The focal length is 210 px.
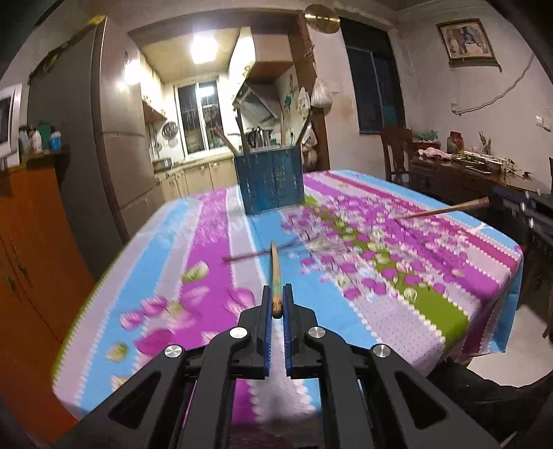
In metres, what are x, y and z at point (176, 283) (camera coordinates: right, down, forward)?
(-0.144, 0.070, 0.280)

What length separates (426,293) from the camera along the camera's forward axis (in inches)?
7.56

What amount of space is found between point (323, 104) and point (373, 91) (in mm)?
771

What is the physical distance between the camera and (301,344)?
0.08 metres

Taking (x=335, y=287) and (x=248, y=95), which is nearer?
(x=335, y=287)

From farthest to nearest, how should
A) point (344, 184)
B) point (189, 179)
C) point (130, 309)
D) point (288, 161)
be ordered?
point (189, 179) > point (344, 184) > point (288, 161) > point (130, 309)

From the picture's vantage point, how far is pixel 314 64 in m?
1.30

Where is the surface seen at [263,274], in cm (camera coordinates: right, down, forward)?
(-1.6, 5.1, 27.9)

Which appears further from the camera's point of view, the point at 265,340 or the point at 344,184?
the point at 344,184

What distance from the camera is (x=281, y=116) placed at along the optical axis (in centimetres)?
221.4

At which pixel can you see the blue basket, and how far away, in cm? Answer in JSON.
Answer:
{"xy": [271, 181], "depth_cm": 46.2}

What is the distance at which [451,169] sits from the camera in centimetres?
76.8

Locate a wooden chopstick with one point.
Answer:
[275,273]

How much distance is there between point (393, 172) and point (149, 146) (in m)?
3.39

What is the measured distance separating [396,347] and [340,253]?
167 mm

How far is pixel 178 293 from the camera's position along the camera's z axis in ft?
0.85

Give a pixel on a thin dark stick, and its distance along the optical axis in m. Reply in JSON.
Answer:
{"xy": [263, 254], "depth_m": 0.324}

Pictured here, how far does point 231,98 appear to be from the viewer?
9.985 feet

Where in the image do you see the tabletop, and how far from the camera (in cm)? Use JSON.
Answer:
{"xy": [214, 242], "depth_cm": 38.4}

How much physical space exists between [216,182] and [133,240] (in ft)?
9.37

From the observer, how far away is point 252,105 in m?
2.45
